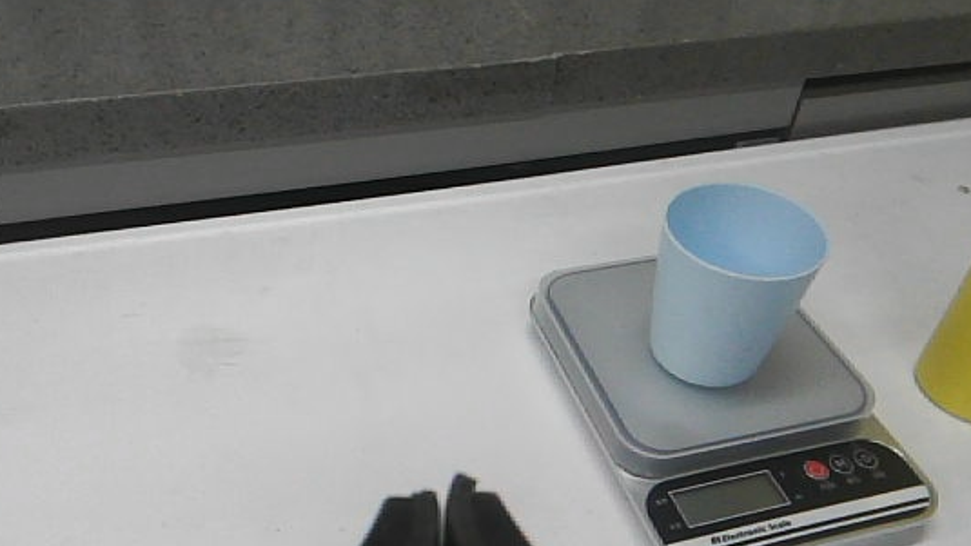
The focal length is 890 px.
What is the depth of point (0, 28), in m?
0.596
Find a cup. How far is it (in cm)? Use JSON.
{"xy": [741, 249], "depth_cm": 45.9}
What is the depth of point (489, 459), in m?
0.466
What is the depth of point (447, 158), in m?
0.647
